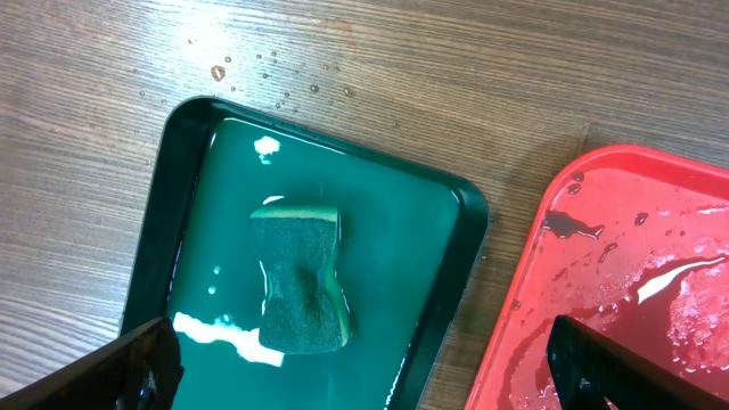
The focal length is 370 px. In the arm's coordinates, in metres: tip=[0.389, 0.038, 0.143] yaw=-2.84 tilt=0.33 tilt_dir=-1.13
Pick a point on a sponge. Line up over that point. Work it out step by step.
Sponge: pixel (294, 231)
Spot straight below the gripper: (376, 227)
Offset right in the image ~ -0.047 m
Offset up in the image ~ 0.003 m
Image right, in the arm's axes = (cos(yaw), sin(yaw)) = (cos(-2.84), sin(-2.84)) = (-0.955, -0.297)
Image up, in the arm's axes = (-sin(yaw), cos(yaw)) = (0.297, -0.955)
Move = offset right * image right + offset up * image up = -0.047 * (-0.955, -0.297) + 0.003 * (0.297, -0.955) = (0.046, 0.011) m
Goal = tip + move = (0.389, 0.038) + (0.046, 0.011) = (0.435, 0.049) m
Distance to move = sqrt(0.046**2 + 0.011**2) = 0.047 m
Lined up to begin with (within 0.02 m)? 0.047 >= 0.02, so no
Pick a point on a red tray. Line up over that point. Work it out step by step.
Red tray: pixel (623, 268)
Spot straight below the gripper: (376, 227)
Offset right in the image ~ 0.163 m
Offset up in the image ~ -0.025 m
Image right, in the arm's axes = (cos(yaw), sin(yaw)) = (cos(-2.84), sin(-2.84)) = (-0.955, -0.297)
Image up, in the arm's axes = (-sin(yaw), cos(yaw)) = (0.297, -0.955)
Move = offset right * image right + offset up * image up = 0.163 * (-0.955, -0.297) + (-0.025) * (0.297, -0.955) = (-0.163, -0.025) m
Goal = tip + move = (0.389, 0.038) + (-0.163, -0.025) = (0.226, 0.013) m
Distance to move = sqrt((-0.163)**2 + (-0.025)**2) = 0.165 m
Lined up to begin with (within 0.02 m)? 0.165 >= 0.02, so no
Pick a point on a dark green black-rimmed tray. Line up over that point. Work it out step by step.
Dark green black-rimmed tray: pixel (196, 117)
Spot straight below the gripper: (376, 227)
Offset right in the image ~ -0.107 m
Offset up in the image ~ 0.070 m
Image right, in the arm's axes = (cos(yaw), sin(yaw)) = (cos(-2.84), sin(-2.84)) = (-0.955, -0.297)
Image up, in the arm's axes = (-sin(yaw), cos(yaw)) = (0.297, -0.955)
Move = offset right * image right + offset up * image up = -0.107 * (-0.955, -0.297) + 0.070 * (0.297, -0.955) = (0.123, -0.035) m
Goal = tip + move = (0.389, 0.038) + (0.123, -0.035) = (0.512, 0.003) m
Distance to move = sqrt(0.123**2 + (-0.035)**2) = 0.128 m
Lined up to begin with (within 0.02 m)? 0.128 >= 0.02, so no
